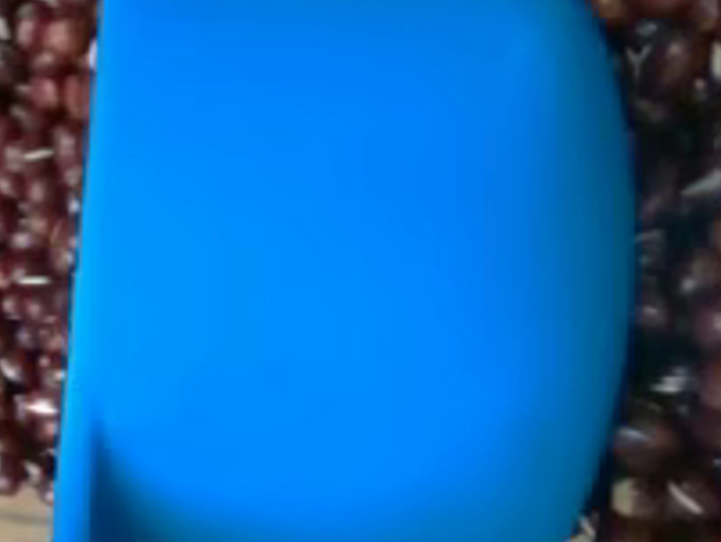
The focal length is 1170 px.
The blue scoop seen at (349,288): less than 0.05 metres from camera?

no

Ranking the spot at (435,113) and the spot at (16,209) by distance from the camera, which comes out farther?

the spot at (16,209)

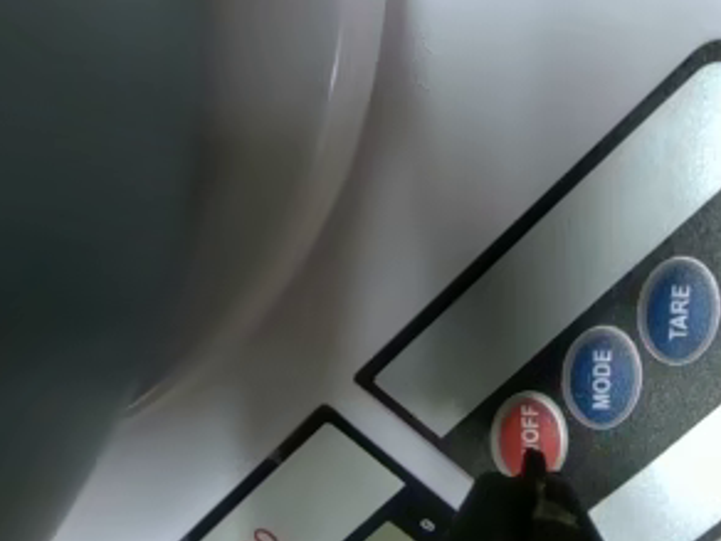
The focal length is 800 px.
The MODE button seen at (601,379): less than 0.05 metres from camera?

no

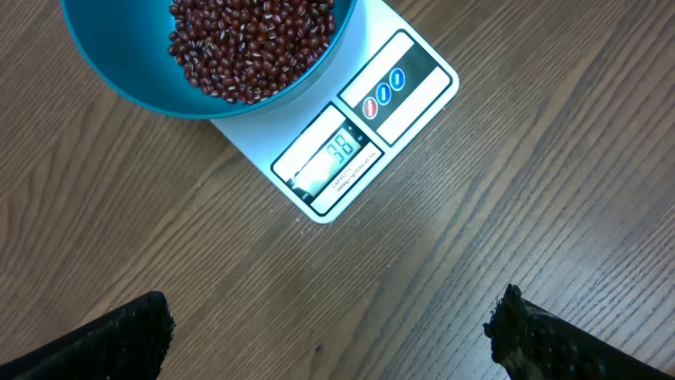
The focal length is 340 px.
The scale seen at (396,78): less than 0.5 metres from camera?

yes

